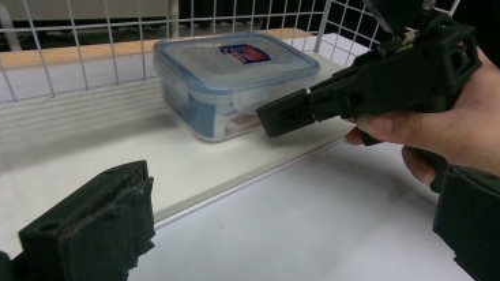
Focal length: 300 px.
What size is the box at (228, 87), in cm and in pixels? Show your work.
Physical size ≈ 12.9 cm
Opposite edges: (163, 94), (315, 78)
Size in the image = √((315 − 163)² + (94 − 78)²) = 153 px
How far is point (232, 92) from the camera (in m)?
0.209
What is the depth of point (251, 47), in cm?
26.3
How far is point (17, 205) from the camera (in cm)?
16.2
